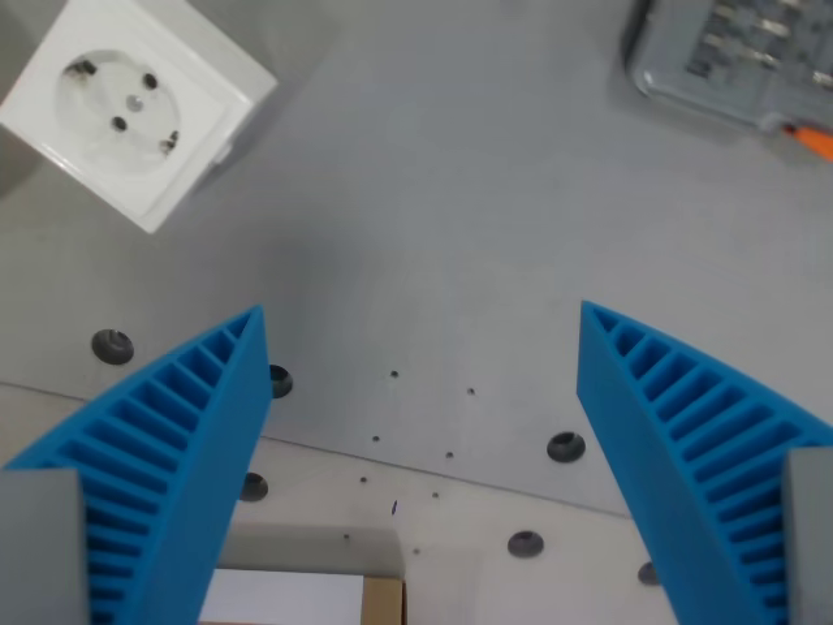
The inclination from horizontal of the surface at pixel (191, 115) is 7 deg.
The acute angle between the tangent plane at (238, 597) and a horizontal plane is 89 deg.
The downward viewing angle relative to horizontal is 65 deg.
